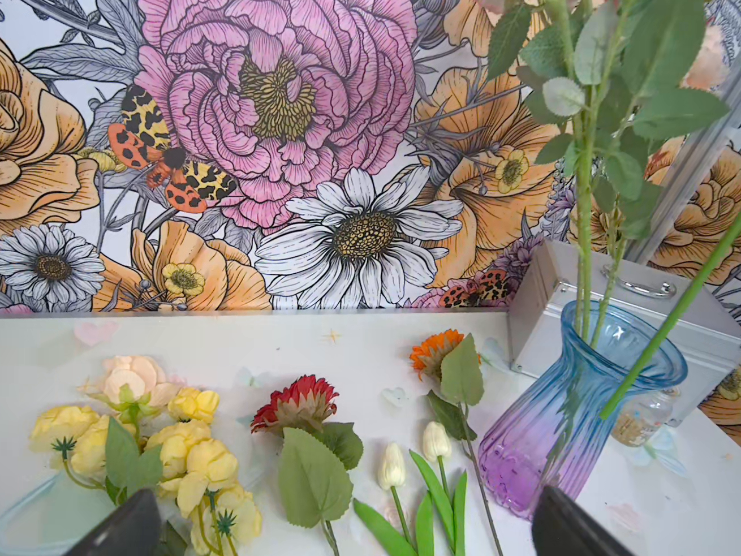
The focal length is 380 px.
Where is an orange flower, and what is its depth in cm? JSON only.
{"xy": [428, 355], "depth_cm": 53.4}
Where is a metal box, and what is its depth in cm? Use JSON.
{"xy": [711, 341], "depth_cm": 50.3}
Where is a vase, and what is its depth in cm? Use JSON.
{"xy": [541, 447], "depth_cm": 38.5}
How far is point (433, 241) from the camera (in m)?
0.65
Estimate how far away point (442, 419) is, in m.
0.47
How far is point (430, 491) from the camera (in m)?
0.40
